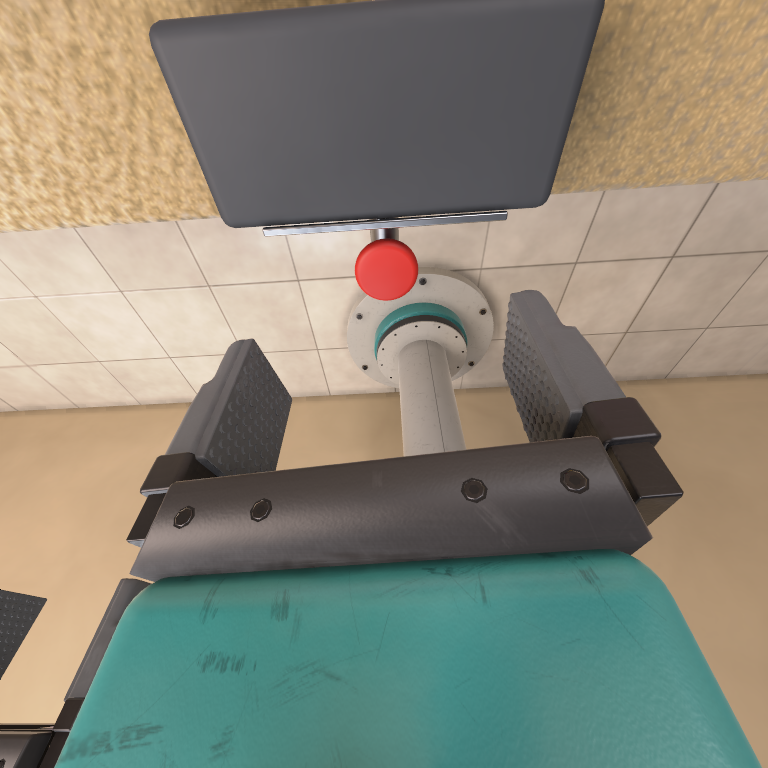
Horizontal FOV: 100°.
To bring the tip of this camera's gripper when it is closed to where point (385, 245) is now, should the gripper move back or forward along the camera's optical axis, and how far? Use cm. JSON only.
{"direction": "forward", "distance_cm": 3.7}

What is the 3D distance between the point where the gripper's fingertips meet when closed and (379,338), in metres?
0.995

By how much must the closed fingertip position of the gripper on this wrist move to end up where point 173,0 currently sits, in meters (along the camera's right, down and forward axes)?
(-0.094, -0.159, 0.013)

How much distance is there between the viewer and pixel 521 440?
4.139ft

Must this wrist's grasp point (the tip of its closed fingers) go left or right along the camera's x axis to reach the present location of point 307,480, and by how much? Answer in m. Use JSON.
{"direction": "left", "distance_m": 0.017}

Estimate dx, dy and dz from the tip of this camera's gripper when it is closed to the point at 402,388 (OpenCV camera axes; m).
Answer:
(0.057, 0.026, 0.861)

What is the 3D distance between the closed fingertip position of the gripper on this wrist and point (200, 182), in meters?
0.170

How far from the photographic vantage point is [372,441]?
51.16 inches

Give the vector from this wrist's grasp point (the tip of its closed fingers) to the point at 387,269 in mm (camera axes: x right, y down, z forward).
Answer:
(2, -51, 46)

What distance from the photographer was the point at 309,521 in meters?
0.063

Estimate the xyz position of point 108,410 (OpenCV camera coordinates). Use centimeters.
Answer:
(-128.7, 12.4, 150.2)

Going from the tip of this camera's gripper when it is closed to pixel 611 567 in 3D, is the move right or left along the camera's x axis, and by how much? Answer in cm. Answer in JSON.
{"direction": "right", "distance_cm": 3.4}

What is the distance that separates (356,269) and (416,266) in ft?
0.109

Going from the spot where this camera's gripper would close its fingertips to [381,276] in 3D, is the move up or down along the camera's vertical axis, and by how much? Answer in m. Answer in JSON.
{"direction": "up", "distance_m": 0.048}

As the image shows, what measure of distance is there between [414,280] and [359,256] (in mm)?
33

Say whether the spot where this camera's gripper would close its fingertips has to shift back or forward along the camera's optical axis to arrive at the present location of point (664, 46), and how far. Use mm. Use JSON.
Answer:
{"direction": "forward", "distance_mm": 25}

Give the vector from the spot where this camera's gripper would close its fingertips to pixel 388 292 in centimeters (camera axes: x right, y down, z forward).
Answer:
(0.2, -4.1, 5.7)

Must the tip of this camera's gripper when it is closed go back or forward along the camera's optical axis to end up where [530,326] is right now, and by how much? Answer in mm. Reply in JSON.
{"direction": "back", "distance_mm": 34}

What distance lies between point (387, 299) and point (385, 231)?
0.037m

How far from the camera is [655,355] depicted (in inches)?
52.29
